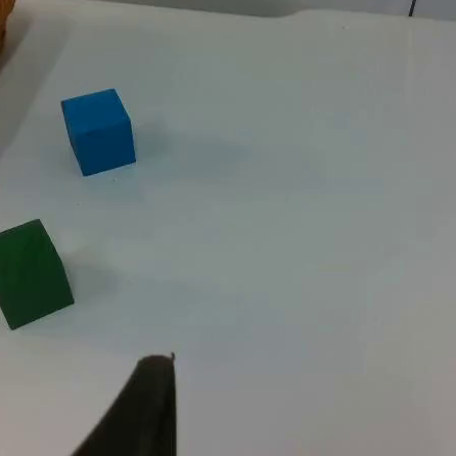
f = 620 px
| the blue cube at (97,121) grasp width | 5.2 cm. |
| farther from viewpoint the blue cube at (97,121) vs the green cube at (25,271) | The blue cube. |
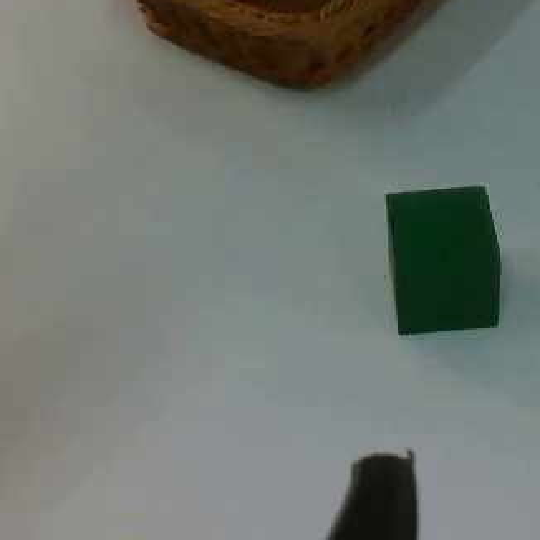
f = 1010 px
| the green cube grasp width | 4.9 cm. |
| farther from viewpoint the basket vs the green cube | The basket. |
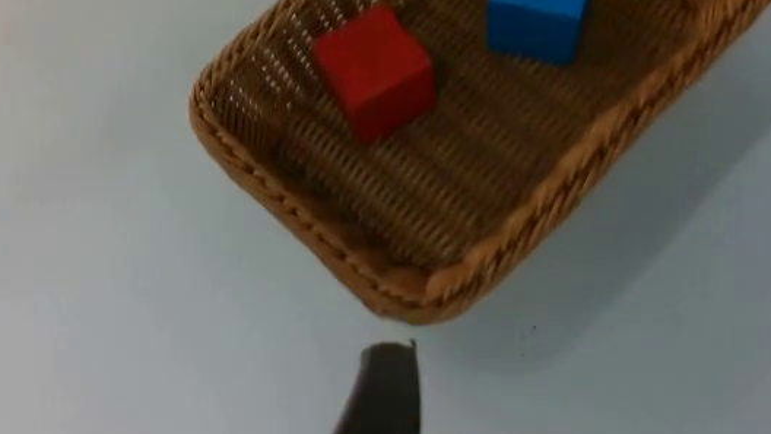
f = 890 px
| the red cube grasp width | 5.2 cm. |
